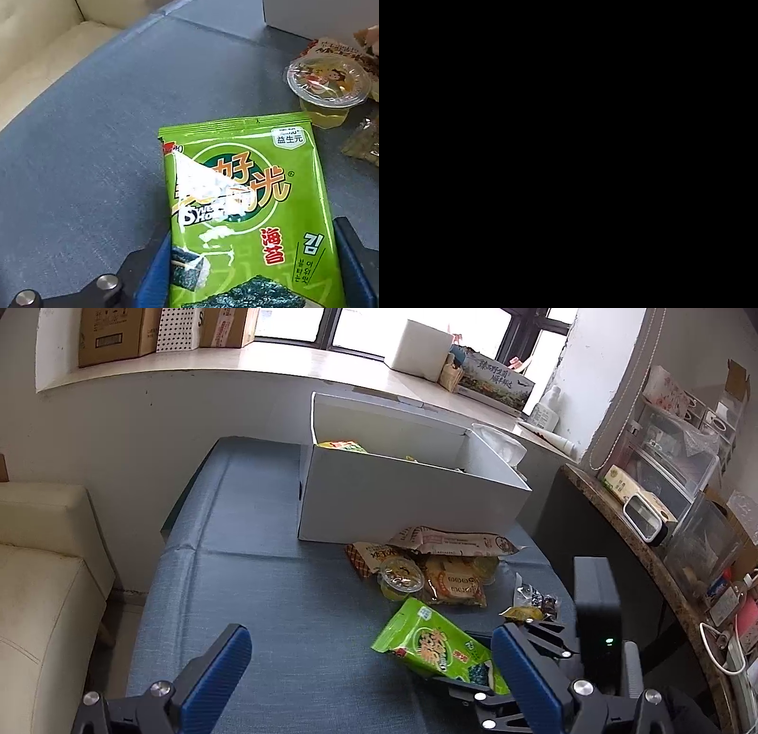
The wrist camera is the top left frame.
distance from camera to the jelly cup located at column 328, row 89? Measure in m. In camera coordinates, the jelly cup located at column 328, row 89 has a depth of 0.139 meters.
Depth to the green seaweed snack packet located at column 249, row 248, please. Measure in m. The camera is separated from the green seaweed snack packet located at column 249, row 248 by 0.103 meters.
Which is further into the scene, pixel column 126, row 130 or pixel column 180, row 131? Between pixel column 126, row 130 and pixel column 180, row 131, the one lying at greater depth is pixel column 126, row 130.
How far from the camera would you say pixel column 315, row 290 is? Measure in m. Pixel column 315, row 290 sits 0.088 meters from the camera.
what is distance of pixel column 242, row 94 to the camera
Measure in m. The distance between the camera and pixel column 242, row 94 comes out to 0.196 meters.
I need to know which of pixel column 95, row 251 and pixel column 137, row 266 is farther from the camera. Depth comparison of pixel column 95, row 251 and pixel column 137, row 266: the farther is pixel column 95, row 251.
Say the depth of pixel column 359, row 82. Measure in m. Pixel column 359, row 82 lies at roughly 0.136 meters from the camera.
